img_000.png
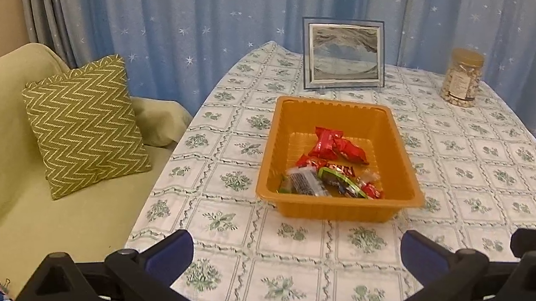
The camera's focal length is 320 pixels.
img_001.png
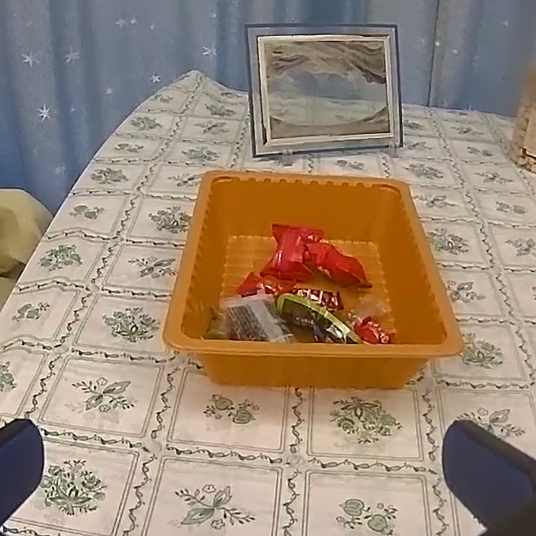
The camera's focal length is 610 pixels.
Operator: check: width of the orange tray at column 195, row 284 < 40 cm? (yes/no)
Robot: Yes
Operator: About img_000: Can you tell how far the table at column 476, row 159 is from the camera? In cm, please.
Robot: 57
